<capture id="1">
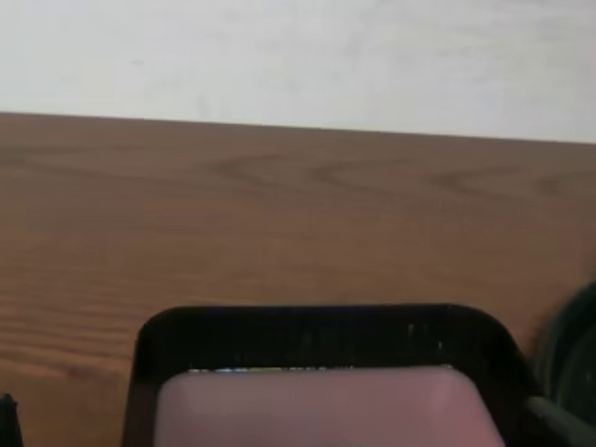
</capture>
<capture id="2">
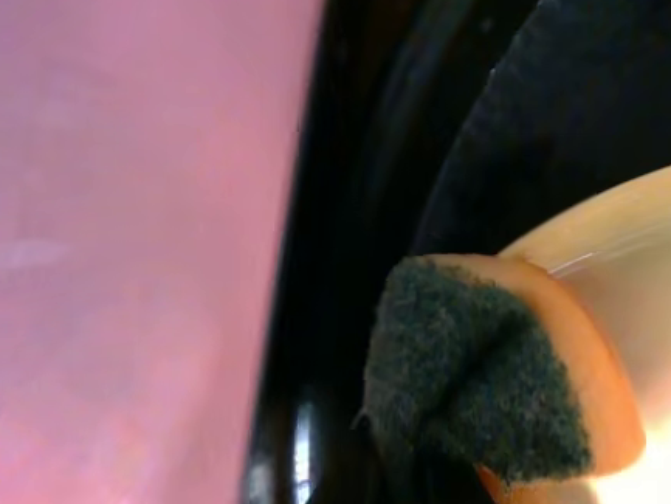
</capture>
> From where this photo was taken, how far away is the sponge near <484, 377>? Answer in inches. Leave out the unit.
3.3
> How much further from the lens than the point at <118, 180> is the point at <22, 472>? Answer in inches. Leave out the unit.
0.9
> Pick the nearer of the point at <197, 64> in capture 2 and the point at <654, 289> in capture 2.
point at <654, 289> in capture 2
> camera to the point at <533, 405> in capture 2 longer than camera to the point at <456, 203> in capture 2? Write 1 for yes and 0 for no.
0
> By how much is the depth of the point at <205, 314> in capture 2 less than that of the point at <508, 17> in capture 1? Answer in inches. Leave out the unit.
17.0
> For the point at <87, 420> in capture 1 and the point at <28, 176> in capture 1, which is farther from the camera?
point at <28, 176> in capture 1
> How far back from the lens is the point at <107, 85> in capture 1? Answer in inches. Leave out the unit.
22.9
